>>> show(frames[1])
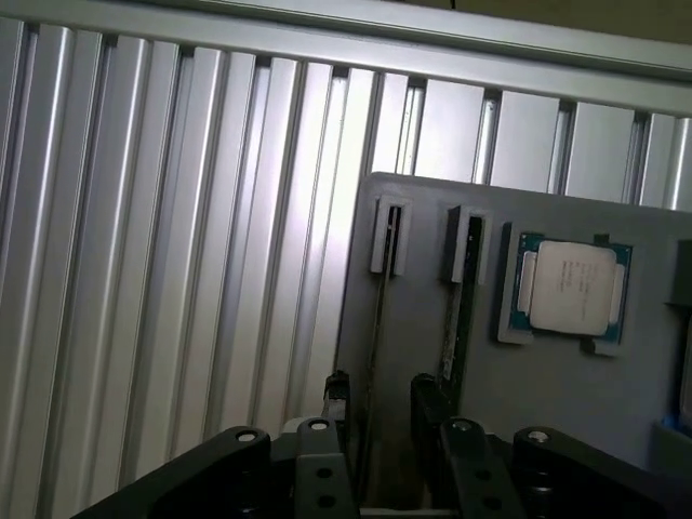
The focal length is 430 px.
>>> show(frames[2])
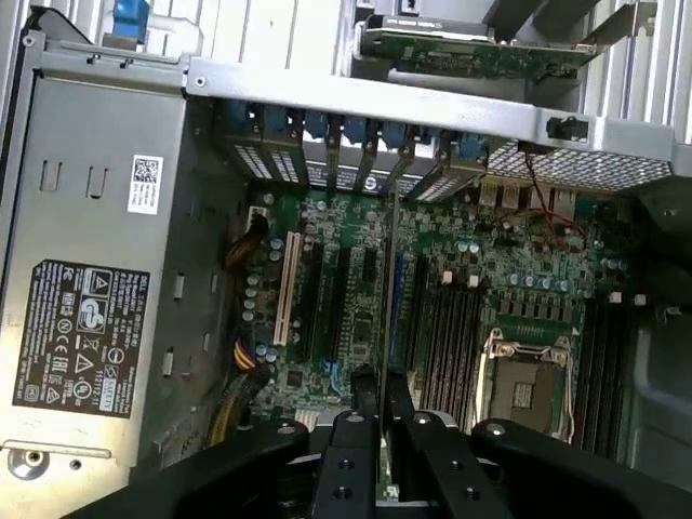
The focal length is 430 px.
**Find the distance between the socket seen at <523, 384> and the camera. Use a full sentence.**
The distance between the lens and the socket seen at <523, 384> is 13.3 inches.

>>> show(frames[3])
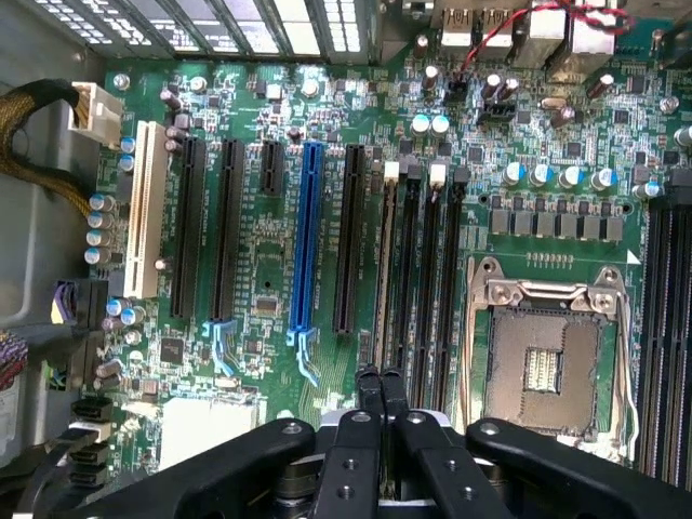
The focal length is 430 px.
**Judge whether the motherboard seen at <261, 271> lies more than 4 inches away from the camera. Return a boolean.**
True

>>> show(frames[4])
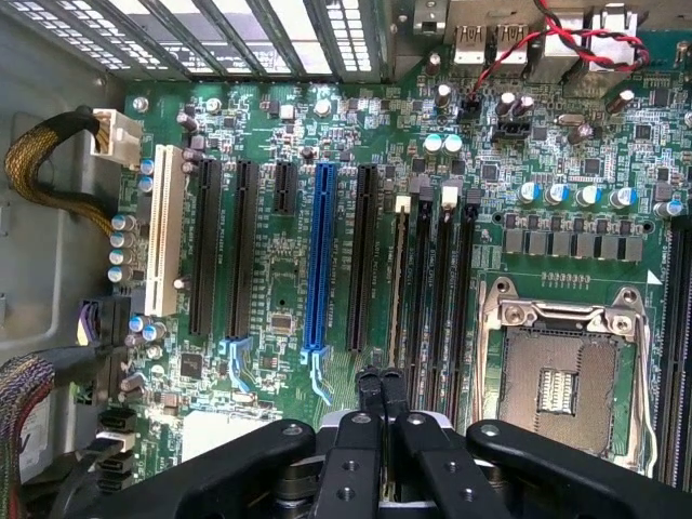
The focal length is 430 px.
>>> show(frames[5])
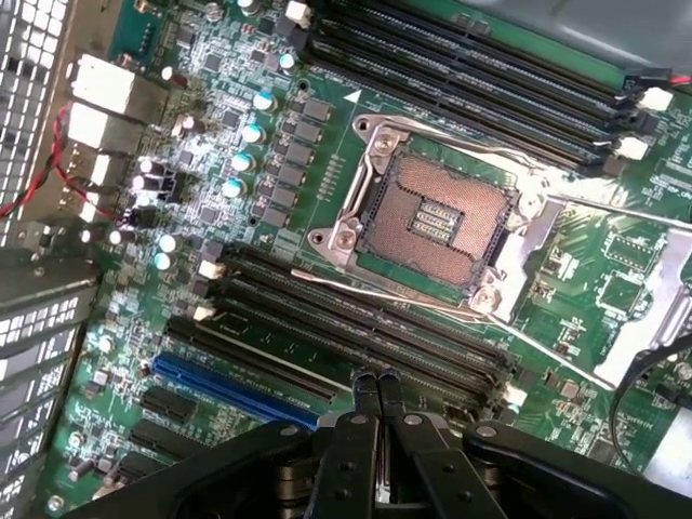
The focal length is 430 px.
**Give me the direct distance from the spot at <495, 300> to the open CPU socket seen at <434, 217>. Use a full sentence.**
The vector from the spot at <495, 300> to the open CPU socket seen at <434, 217> has a length of 1.8 inches.

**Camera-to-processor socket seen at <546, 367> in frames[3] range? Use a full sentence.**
The processor socket seen at <546, 367> in frames[3] has a depth from the camera of 7.8 inches.

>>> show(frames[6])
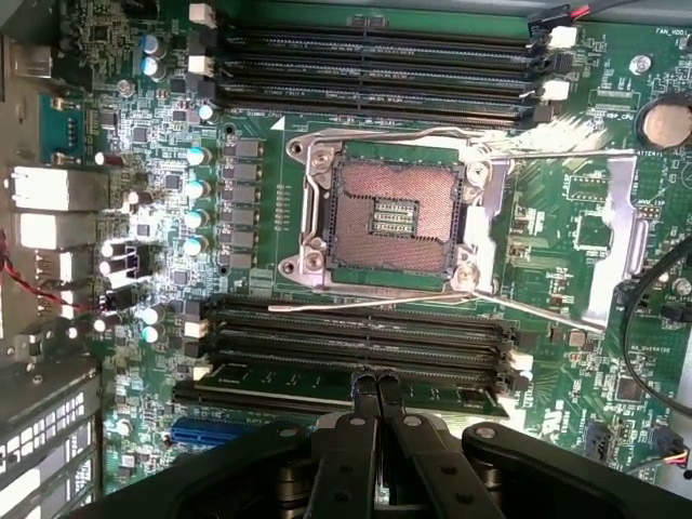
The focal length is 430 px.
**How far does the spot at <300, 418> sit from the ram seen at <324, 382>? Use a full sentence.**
Measured point to point, the ram seen at <324, 382> and the spot at <300, 418> are 1.3 inches apart.

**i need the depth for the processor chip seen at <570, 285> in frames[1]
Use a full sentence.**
Seen from the camera, the processor chip seen at <570, 285> in frames[1] lies at a depth of 7.8 inches.

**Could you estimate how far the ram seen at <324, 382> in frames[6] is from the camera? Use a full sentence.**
Relative to the camera, the ram seen at <324, 382> in frames[6] sits at a depth of 7.7 inches.

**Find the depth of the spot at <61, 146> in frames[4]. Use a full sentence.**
In camera coordinates, the spot at <61, 146> in frames[4] has a depth of 7.9 inches.

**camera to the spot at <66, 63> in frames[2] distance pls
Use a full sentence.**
The image puts the spot at <66, 63> in frames[2] at a depth of 7.1 inches.

